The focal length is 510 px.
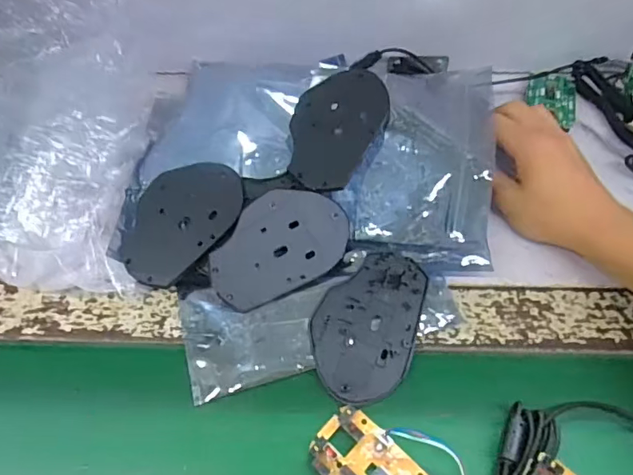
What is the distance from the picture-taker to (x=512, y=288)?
0.388 m

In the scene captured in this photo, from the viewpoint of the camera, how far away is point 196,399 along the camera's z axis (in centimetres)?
35.2

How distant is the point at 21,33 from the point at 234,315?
27.5 cm

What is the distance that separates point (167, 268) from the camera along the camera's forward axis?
0.387 m

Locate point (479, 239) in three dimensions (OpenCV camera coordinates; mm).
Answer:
(123, 2, 383)

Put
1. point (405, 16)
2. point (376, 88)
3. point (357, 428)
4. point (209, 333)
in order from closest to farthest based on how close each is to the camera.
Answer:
point (357, 428) → point (209, 333) → point (376, 88) → point (405, 16)

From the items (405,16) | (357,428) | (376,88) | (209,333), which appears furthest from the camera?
(405,16)

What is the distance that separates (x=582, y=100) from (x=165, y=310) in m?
0.438

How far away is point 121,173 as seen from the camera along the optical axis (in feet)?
1.407

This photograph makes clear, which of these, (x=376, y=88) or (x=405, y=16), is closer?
(x=376, y=88)

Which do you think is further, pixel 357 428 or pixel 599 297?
pixel 599 297

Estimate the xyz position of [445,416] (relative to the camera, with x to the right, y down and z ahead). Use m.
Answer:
(0.094, 0.129, 0.366)

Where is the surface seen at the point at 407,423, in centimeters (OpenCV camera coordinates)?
(6.6, 13.4, 36.6)

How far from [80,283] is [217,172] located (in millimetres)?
137

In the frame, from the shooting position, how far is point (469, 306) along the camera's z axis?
380mm

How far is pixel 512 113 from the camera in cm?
42.7

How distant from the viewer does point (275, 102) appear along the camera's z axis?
1.465ft

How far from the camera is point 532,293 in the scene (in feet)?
1.261

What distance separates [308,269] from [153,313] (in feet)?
0.409

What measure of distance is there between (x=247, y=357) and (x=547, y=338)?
0.712 feet

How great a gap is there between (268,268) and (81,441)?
17.6 centimetres

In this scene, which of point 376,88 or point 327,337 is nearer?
point 327,337

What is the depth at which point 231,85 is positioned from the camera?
46.3 cm
